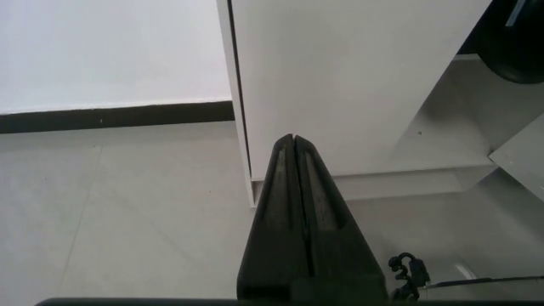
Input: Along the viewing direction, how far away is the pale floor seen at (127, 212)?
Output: It's roughly 67.2 cm from the lens.
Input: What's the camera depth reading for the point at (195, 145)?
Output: I'd say 77.0 cm.
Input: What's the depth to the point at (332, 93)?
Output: The point at (332, 93) sits about 38.0 cm away.
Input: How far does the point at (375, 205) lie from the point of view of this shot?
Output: About 69.9 cm.
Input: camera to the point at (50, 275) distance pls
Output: The depth is 59.6 cm.
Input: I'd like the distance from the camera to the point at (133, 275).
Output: Roughly 60.0 cm.
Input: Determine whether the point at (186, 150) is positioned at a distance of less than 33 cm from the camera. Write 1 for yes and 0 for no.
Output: 0
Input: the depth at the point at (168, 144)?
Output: Close to 77.0 cm.
